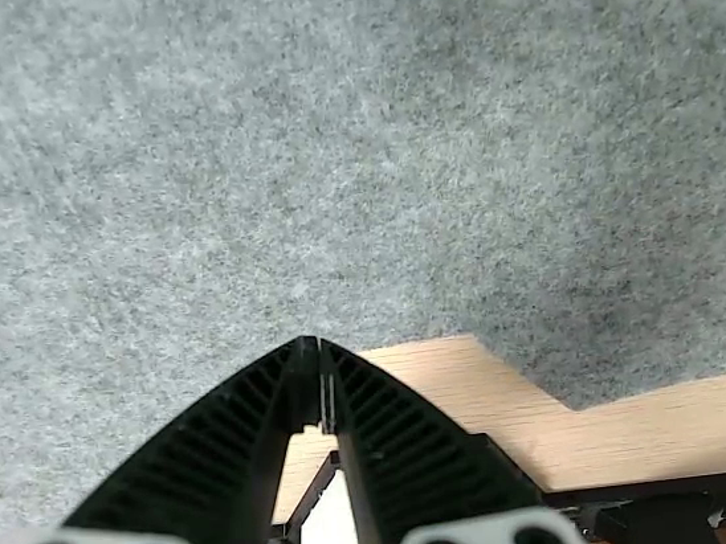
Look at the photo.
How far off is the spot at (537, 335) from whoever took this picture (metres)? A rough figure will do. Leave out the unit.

0.29

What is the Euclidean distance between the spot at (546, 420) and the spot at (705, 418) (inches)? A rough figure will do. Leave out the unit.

3

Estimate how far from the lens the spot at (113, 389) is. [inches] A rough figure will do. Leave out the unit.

12

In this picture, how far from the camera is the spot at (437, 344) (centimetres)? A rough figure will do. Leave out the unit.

29

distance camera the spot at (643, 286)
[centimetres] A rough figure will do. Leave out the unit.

28

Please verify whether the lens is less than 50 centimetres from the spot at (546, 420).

yep

